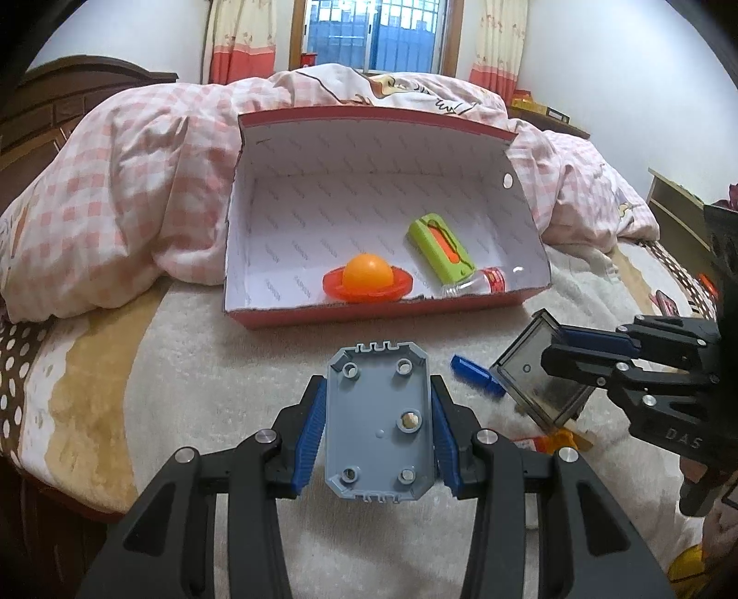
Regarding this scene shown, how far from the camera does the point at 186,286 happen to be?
24.9cm

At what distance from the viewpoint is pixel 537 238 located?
0.24 meters

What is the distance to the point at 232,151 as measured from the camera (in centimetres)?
23.1

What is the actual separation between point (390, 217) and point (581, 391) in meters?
0.23

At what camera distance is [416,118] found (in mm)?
217

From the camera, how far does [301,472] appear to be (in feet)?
0.23

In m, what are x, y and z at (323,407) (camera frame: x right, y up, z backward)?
(-0.021, -0.040, -0.109)

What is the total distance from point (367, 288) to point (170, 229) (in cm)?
22.4

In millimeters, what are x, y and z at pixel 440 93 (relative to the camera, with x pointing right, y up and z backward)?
(147, 480, -482)

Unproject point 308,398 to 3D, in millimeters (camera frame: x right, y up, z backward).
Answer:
(-25, -34, -102)

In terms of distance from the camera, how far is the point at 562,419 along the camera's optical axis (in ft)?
0.43

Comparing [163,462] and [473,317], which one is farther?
[473,317]

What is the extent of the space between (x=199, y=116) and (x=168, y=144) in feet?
0.15

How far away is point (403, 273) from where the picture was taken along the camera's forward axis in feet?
0.74

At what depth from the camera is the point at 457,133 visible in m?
0.24

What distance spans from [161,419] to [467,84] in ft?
2.79

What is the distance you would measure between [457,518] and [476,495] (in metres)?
0.10

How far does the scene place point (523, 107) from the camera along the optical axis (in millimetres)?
1773

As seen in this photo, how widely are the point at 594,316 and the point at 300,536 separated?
1.206ft

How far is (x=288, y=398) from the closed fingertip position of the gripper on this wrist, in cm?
8.3

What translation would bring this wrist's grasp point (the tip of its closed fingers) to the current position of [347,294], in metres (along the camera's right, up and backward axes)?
(-0.019, 0.045, -0.067)

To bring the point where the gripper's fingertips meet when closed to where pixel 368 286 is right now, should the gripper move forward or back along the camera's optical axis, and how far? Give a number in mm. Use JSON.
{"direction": "forward", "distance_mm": 71}

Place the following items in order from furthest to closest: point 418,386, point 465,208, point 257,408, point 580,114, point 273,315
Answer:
point 580,114
point 465,208
point 273,315
point 257,408
point 418,386

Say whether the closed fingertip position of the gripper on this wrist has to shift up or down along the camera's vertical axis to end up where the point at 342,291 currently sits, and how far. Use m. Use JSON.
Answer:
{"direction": "up", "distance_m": 0.047}

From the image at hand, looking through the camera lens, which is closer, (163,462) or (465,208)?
(163,462)

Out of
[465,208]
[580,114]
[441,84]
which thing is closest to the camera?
[465,208]

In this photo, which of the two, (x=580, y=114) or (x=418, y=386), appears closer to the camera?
(x=418, y=386)
